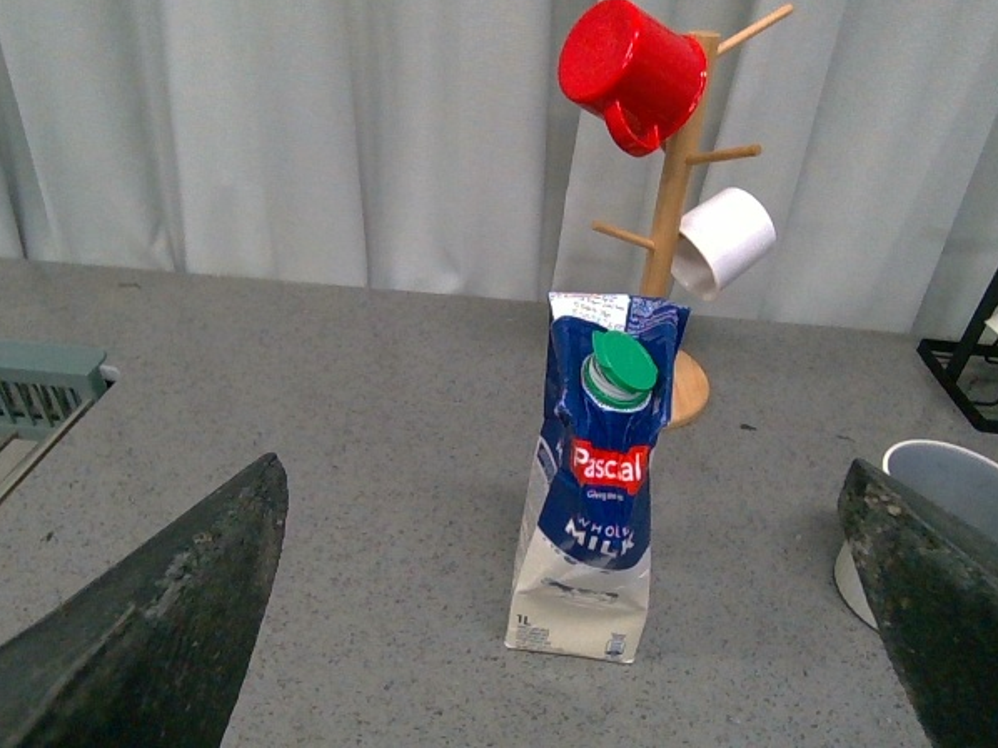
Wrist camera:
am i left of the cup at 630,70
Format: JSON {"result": true}
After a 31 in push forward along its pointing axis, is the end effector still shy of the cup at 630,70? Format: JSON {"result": false}
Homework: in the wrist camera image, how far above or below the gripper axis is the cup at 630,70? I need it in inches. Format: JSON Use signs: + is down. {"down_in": -0.8}
